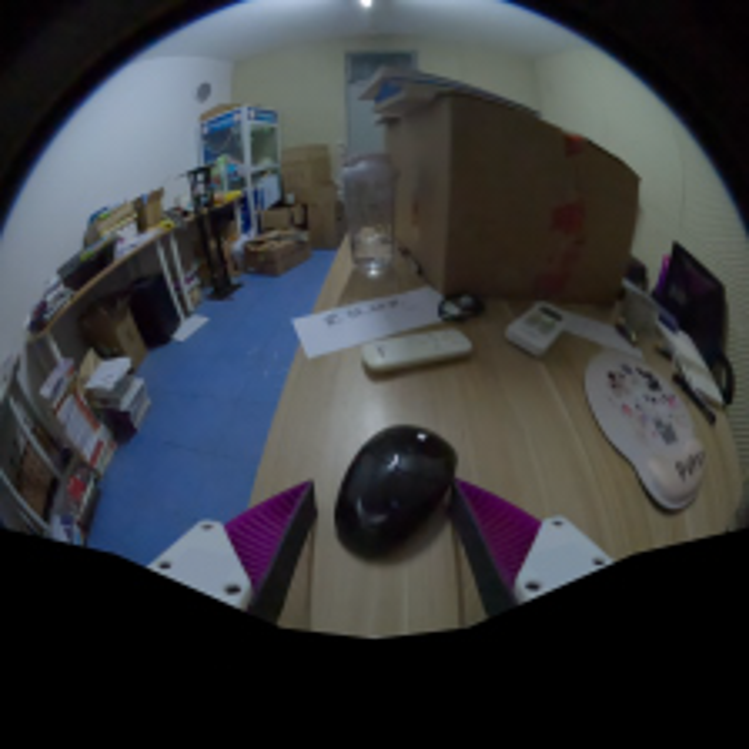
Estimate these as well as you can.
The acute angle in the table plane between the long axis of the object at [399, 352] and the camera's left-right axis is 14°.
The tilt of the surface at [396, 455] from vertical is 83°.
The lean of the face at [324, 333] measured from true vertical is 89°.
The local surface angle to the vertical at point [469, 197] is 1°.
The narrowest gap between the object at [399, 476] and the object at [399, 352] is 4.5 inches.
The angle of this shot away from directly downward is 48°.
